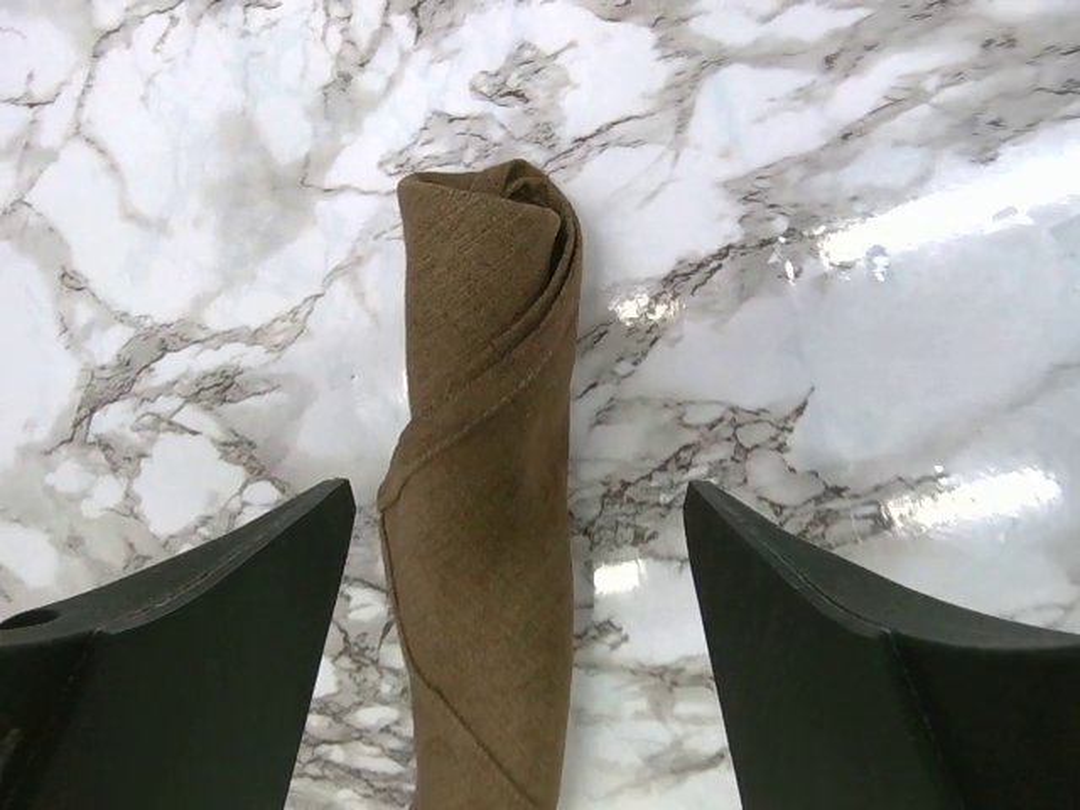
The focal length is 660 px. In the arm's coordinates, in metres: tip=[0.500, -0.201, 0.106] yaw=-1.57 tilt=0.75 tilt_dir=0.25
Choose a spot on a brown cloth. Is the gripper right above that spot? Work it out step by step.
Brown cloth: pixel (475, 488)
Where the gripper would land: (580, 433)
Offset right in the picture ≈ -0.022 m
Offset up in the picture ≈ -0.009 m
Picture right, in the arm's axes = (cos(yaw), sin(yaw)) = (cos(-1.57), sin(-1.57)) = (0.001, -1.000)
Picture up, in the arm's axes = (-sin(yaw), cos(yaw)) = (1.000, 0.001)
Move = offset right · picture right + offset up · picture up = -0.022 · (0.001, -1.000) + (-0.009) · (1.000, 0.001) = (-0.009, 0.022) m
New position = tip + move = (0.500, -0.201) + (-0.009, 0.022) = (0.491, -0.179) m
Length of the move = √((-0.009)² + 0.022²) = 0.024 m
Lined up (within 0.02 m)? 0.024 ≥ 0.02, so no
